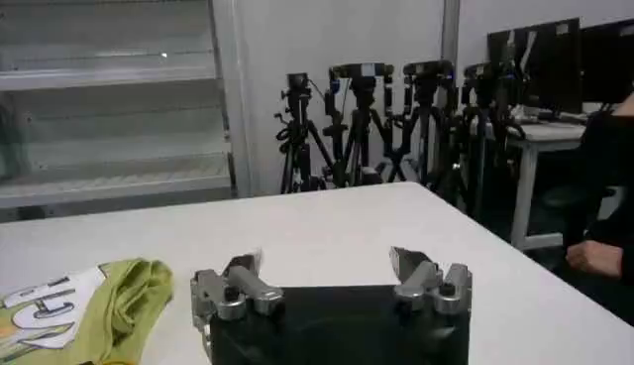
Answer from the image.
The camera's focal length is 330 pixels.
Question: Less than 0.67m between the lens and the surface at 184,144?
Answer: No

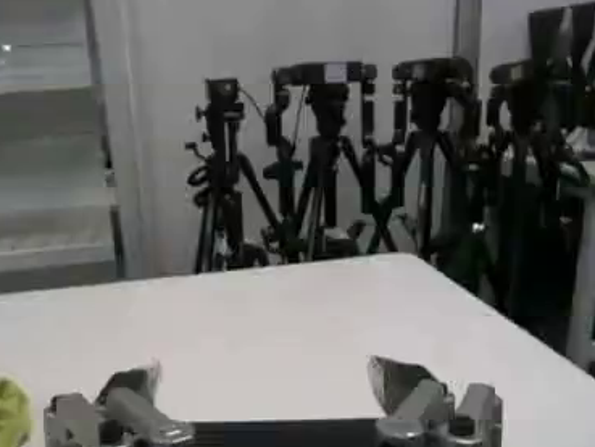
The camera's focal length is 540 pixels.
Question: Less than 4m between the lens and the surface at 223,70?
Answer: Yes

